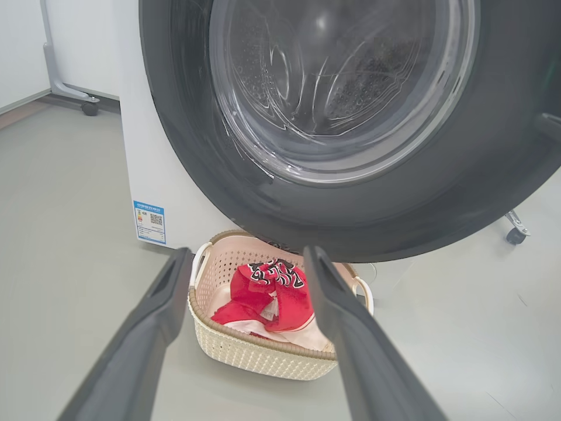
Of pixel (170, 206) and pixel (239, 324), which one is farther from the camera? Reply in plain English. The more distant is pixel (170, 206).
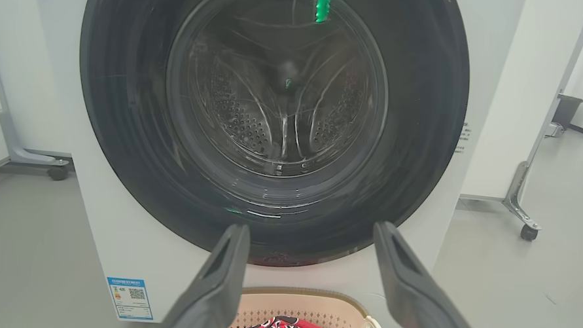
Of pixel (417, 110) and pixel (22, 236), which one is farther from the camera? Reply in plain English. The more distant is pixel (22, 236).
